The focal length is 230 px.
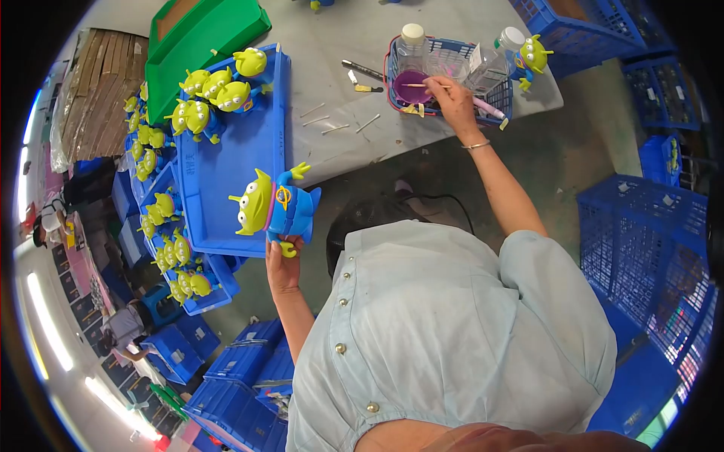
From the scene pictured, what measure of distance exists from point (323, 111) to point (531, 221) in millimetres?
517

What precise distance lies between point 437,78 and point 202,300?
1148mm

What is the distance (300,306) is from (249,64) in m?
0.537

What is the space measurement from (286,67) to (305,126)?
0.190 metres

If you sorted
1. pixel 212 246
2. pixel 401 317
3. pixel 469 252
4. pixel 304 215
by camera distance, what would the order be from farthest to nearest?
pixel 212 246 > pixel 304 215 > pixel 469 252 > pixel 401 317

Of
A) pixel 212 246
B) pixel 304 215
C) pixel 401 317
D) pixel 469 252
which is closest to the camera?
pixel 401 317

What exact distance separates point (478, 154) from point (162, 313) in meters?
2.780

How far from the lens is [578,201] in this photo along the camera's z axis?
1217mm

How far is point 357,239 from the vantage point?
1.334 ft

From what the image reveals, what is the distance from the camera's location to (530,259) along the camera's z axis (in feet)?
0.689

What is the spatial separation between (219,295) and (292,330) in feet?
1.794

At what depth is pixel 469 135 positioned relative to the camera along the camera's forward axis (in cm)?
34.2

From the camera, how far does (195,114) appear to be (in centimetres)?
40.0

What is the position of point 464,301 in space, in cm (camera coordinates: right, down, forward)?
(7.3, 5.9, 17.7)

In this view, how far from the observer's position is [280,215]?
34.1cm

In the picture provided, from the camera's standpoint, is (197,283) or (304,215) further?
(197,283)

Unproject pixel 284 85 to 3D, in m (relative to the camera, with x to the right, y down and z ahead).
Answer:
(-0.239, -0.379, 0.487)

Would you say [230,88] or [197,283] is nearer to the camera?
[230,88]

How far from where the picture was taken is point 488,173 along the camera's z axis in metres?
0.345

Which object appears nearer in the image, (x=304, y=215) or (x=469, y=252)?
(x=469, y=252)

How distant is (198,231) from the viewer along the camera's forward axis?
59.3cm

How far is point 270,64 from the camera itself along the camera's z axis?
41.1cm

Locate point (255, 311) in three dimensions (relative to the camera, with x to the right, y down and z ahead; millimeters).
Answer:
(-1035, 691, 1707)
